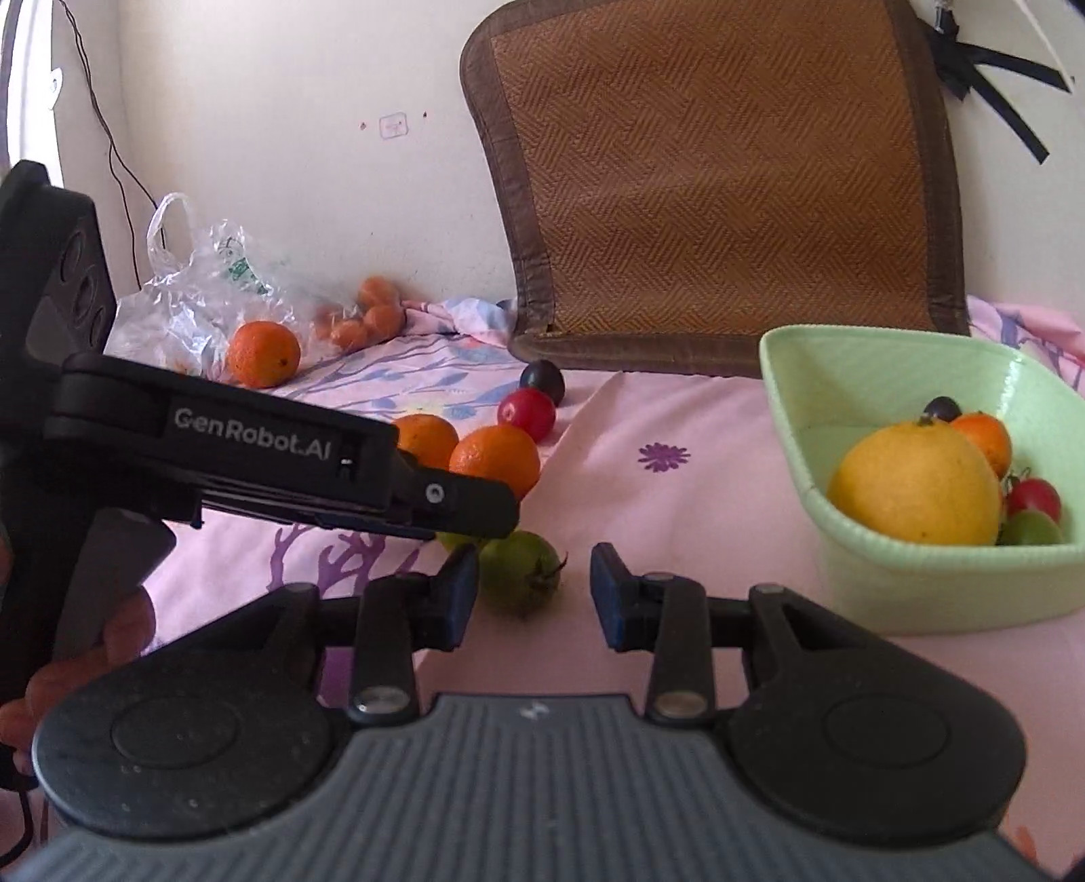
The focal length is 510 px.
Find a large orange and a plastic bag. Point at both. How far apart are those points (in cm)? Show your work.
Large orange: pixel (495, 451), depth: about 20.4 cm
Plastic bag: pixel (186, 313), depth: about 45.0 cm
Offset across the image: about 39.1 cm
Depth offset = 45.0 - 20.4 = 24.6 cm
Distance = sqrt(offset across the image^2 + depth offset^2) = sqrt(39.1^2 + 24.6^2) = 46.2 cm
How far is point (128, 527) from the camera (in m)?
0.094
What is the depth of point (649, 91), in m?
0.311
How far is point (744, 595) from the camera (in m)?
0.156
